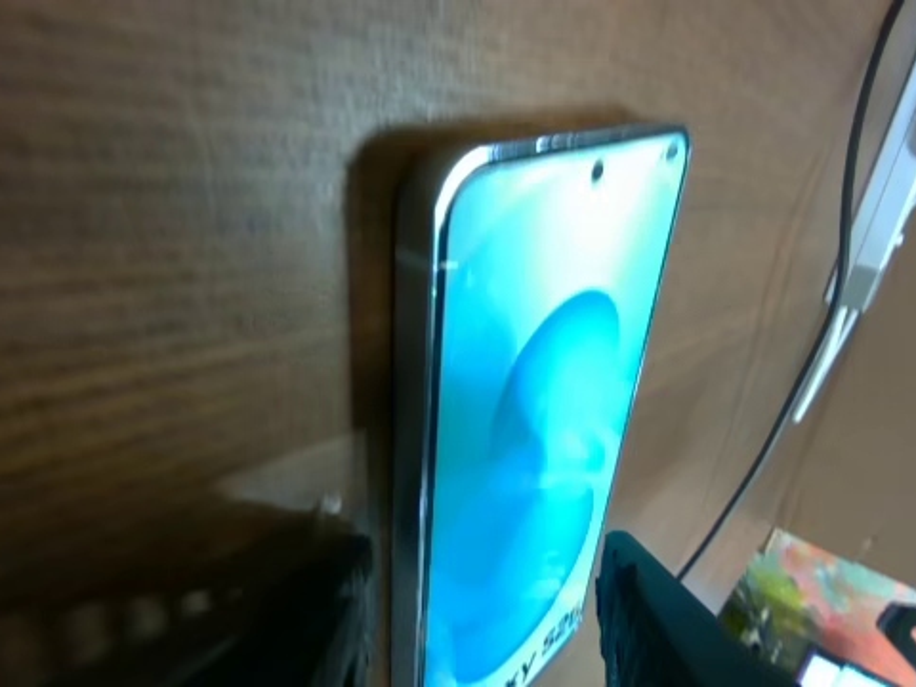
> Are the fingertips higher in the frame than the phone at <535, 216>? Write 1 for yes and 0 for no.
0
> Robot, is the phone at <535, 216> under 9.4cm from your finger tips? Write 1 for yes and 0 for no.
1
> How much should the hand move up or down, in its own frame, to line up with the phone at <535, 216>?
5.0cm up
